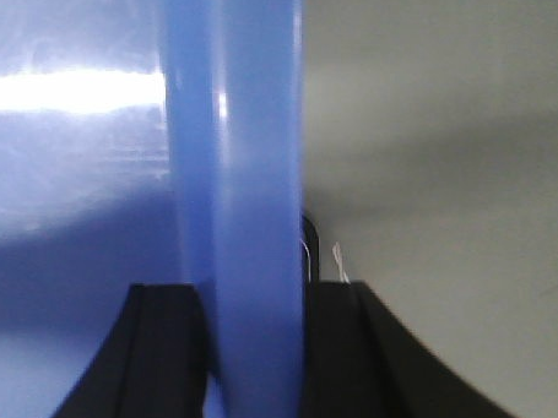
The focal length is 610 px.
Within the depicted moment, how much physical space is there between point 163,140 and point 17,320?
6.2 centimetres

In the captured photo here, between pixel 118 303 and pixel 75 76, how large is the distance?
5.7 centimetres

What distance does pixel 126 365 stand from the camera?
88mm

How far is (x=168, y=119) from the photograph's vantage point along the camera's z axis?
137 mm

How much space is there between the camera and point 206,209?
129 mm

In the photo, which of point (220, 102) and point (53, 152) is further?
point (53, 152)

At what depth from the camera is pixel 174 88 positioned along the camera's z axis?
0.437 ft

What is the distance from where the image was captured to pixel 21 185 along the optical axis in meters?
0.142

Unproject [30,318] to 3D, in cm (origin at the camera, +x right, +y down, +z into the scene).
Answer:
(-6.4, 2.8, 15.5)

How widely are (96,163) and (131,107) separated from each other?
0.016 meters

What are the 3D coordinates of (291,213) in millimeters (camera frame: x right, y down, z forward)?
(2, 1, 94)

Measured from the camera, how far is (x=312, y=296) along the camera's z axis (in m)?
0.103

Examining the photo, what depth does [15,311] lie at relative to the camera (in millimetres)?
154

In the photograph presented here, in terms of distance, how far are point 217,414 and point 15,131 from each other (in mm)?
81

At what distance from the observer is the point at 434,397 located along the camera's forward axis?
80 millimetres

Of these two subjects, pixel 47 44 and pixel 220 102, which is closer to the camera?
pixel 220 102

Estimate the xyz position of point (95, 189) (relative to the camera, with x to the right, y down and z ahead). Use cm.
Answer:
(-4.4, -0.5, 14.4)

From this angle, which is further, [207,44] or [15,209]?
[15,209]

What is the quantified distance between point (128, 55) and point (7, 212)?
0.160 feet

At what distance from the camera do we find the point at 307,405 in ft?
0.293

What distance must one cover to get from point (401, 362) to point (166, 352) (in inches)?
1.32
